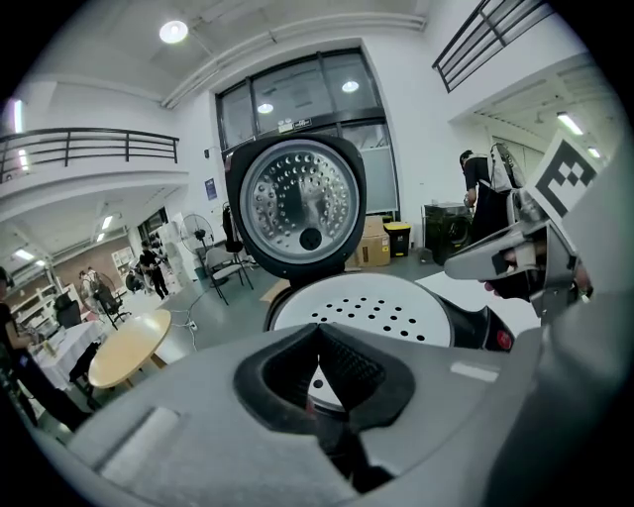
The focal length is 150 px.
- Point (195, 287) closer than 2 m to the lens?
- No
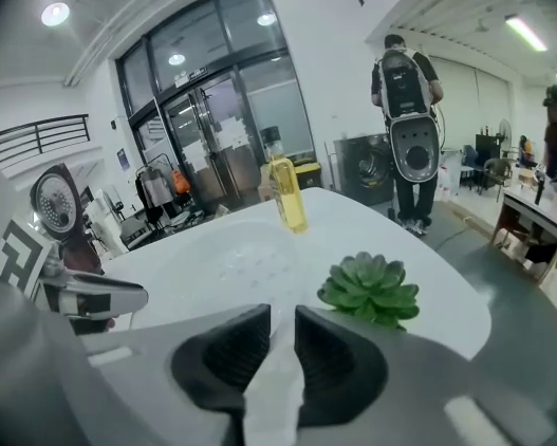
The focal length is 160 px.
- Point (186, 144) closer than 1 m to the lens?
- No
